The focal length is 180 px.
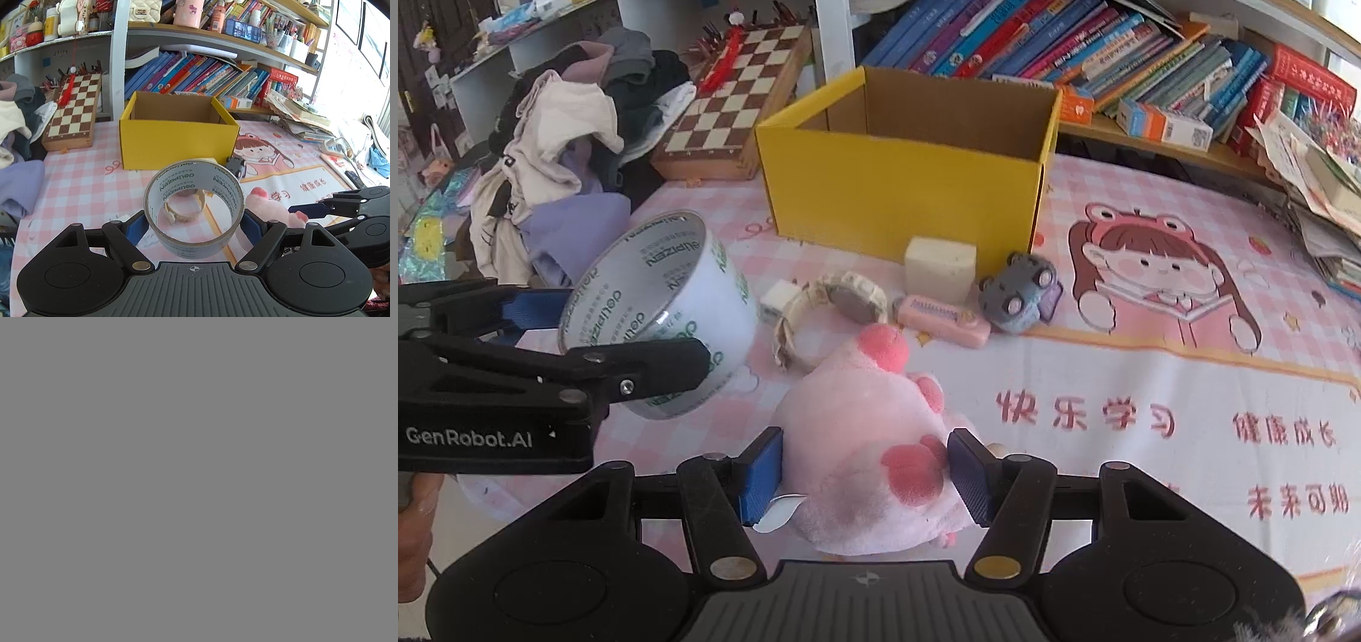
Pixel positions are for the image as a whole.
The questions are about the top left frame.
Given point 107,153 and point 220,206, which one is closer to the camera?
point 220,206

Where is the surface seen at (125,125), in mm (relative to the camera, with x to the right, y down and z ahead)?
(-130, -80, 314)

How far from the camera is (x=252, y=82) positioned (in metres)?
0.737

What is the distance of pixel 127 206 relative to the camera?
0.305 meters

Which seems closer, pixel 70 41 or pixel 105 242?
pixel 105 242

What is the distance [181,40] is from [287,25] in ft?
1.551

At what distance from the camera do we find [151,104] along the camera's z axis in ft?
1.637

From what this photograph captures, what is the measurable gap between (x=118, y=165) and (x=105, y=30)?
1.630 ft

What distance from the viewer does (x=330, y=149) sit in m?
0.618

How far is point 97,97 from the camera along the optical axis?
1.529 ft

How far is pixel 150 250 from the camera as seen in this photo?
248 mm

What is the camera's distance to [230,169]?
1.240ft

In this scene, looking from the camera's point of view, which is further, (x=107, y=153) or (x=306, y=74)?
(x=306, y=74)

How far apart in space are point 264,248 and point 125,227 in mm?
78

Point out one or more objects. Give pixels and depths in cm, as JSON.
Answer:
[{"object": "yellow box", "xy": [178, 136], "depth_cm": 34.8}, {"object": "tape roll", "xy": [193, 209], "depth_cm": 32.4}, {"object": "table", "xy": [72, 185], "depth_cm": 31.2}]

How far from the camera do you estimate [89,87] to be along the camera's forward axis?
45.4 cm

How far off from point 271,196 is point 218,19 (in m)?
0.596

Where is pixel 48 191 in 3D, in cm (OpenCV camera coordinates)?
(-30.4, 4.7, 28.4)
